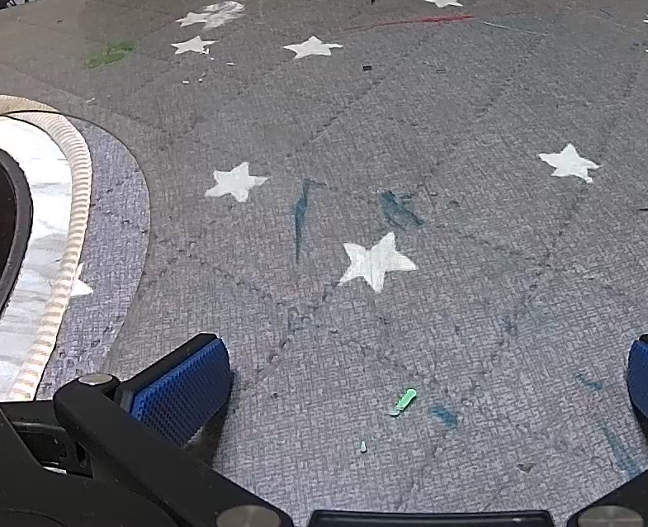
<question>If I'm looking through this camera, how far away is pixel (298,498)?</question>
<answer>5.4 inches</answer>
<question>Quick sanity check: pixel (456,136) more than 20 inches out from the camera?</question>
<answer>no</answer>
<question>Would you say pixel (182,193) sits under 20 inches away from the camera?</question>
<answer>yes</answer>
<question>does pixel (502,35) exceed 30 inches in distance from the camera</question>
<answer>no</answer>
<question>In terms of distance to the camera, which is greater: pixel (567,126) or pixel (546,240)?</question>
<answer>pixel (567,126)</answer>
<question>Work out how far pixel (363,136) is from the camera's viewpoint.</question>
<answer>9.6 inches</answer>
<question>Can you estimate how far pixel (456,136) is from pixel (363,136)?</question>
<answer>1.5 inches</answer>
